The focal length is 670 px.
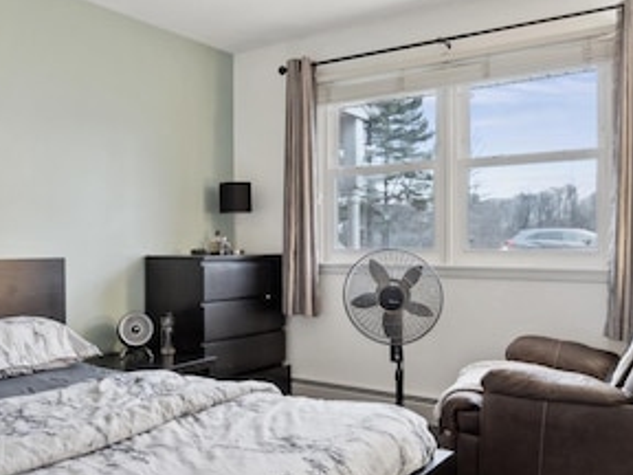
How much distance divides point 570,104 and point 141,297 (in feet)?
8.88

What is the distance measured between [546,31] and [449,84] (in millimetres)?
577

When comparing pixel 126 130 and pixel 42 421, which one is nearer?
pixel 42 421

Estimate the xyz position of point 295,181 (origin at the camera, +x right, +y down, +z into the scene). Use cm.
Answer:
(-15, -36, 434)

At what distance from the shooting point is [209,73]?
15.3 ft

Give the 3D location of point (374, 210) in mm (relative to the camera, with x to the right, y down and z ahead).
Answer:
(358, -175, 4395)

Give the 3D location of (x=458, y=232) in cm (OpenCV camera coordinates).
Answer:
(82, -3, 406)

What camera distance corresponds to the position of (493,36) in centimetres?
385

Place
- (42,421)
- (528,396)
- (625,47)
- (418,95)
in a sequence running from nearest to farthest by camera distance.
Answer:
1. (42,421)
2. (528,396)
3. (625,47)
4. (418,95)

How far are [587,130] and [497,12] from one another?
822mm

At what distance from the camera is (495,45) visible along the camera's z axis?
12.6 feet

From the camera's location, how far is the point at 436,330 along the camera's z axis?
4.01 m

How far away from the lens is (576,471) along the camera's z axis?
2561mm

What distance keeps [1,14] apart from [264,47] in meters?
1.90

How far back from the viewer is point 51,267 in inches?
135

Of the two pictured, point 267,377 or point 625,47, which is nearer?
point 625,47

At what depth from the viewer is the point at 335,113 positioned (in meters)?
4.51

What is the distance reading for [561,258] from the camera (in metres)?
3.75

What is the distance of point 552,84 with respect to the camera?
151 inches

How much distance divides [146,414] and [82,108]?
2.28m

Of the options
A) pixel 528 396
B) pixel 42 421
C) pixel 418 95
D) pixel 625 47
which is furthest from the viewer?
pixel 418 95

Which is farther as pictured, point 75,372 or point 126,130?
point 126,130

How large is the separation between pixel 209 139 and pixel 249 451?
3175 mm
